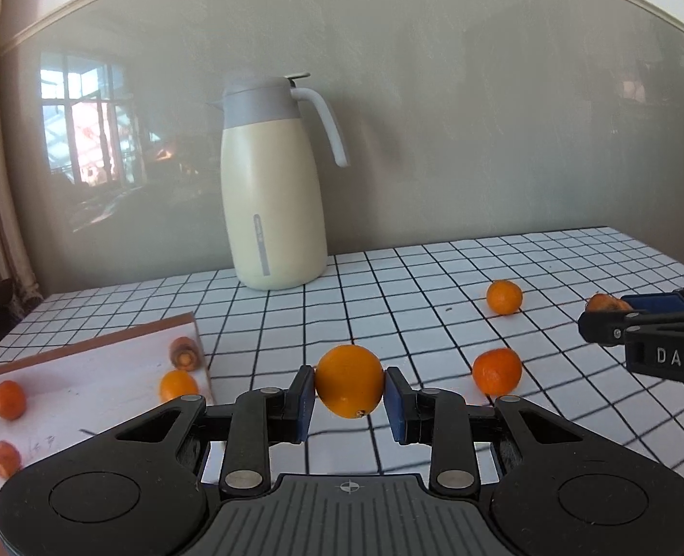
So how far away from us is point column 108, row 314 in this picture, in centimetres? Round it. Leave out the unit. 46
How far is the cream-bodied jug @ column 276, row 186 located from the desk @ column 399, row 292, in centimetres? Round it. Leave out the unit. 20
How far does the desk @ column 399, row 292 lie from the point of view of this shot, in centimetres? Round it. Leave out the unit. 44
In this picture, how far from the camera is the shallow tray @ column 109, row 341, in centimetres? Round it. Leave out the unit. 31
Which is nearest the camera out of the cream-bodied jug @ column 276, row 186 and point column 374, row 251? cream-bodied jug @ column 276, row 186
Seen from the camera, which is farther off, point column 490, row 256 or point column 506, row 459? point column 490, row 256
Length of the straight line joining the shallow tray @ column 109, row 341 and point column 108, row 314, in centimetres? Round it. Leave out the unit. 19
Tell me the distance from the camera to point column 615, row 355. In centimetres, please. Round it. Leave out the unit. 27
